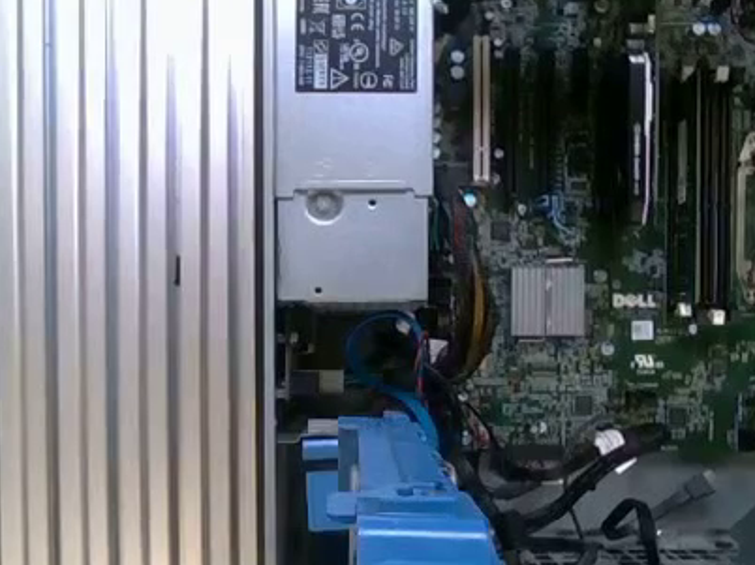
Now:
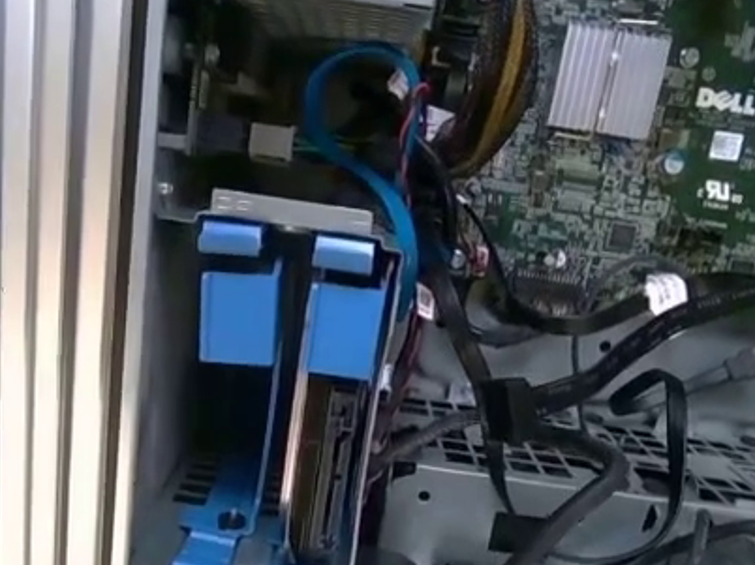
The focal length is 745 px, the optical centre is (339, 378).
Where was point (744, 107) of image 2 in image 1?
[647, 303]
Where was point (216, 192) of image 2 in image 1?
[310, 421]
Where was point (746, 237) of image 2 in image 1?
[674, 390]
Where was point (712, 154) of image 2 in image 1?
[634, 337]
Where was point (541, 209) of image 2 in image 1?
[521, 393]
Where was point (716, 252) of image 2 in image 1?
[655, 404]
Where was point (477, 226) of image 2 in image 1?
[476, 414]
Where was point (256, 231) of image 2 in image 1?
[335, 442]
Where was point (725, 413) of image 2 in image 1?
[698, 526]
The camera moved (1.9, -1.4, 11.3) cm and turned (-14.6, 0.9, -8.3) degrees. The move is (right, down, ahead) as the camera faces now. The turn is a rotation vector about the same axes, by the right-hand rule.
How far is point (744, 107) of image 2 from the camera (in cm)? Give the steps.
Same point in image 1: (647, 303)
Lens distortion: small
Corrected for the turn = (647, 303) rotated by (14.6, -0.9, 8.3) degrees = (671, 152)
Disparity in x = 671 − 744 = -73 px
Pixels from centre = 671 − 339 = 332 px
Depth = (focal length × move right − pixels from centre × move ahead) ÷ disparity = (745 × 1.9 − 332 × 11.3) ÷ (-73) = (1415.5 − 3751.6) ÷ (-73) = -2336.1 ÷ (-73) = 32.0 cm
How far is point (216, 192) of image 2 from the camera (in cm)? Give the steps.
Same point in image 1: (310, 421)
Lens distortion: small
Corrected for the turn = (310, 421) rotated by (14.6, -0.9, 8.3) degrees = (306, 224)
Disparity in x = 306 − 216 = 90 px
Pixels from centre = 306 − 339 = -33 px
Depth = (focal length × move right − pixels from centre × move ahead) ÷ disparity = (745 × 1.9 − (-33) × 11.3) ÷ 90 = (1415.5 − (-372.9)) ÷ 90 = 1788.4 ÷ 90 = 19.9 cm
